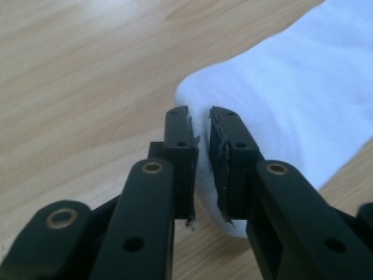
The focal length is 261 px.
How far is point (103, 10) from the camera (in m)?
0.177
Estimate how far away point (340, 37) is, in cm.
16.0
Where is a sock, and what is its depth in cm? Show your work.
Position in the image: (317, 93)
Opposite edges: (277, 34), (355, 153)
Apparent span = √((355 − 277)² + (153 − 34)²) = 142 px
Actual span ≈ 8.4 cm
Depth = focal length × actual span ÷ apparent span = 261 × 8.4 ÷ 142 = 15.4 cm
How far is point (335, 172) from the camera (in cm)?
13.4
